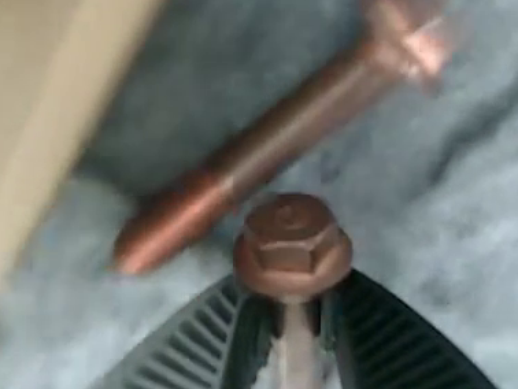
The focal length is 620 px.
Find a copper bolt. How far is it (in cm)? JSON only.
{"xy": [404, 47], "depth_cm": 11.2}
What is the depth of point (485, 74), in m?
0.13
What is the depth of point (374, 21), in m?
0.11
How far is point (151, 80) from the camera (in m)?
0.13
